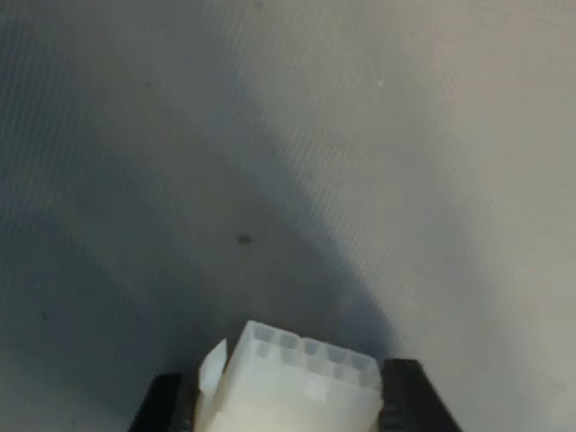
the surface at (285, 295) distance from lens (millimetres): 116
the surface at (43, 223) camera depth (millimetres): 105
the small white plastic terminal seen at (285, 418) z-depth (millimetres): 114
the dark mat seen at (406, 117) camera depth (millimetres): 104
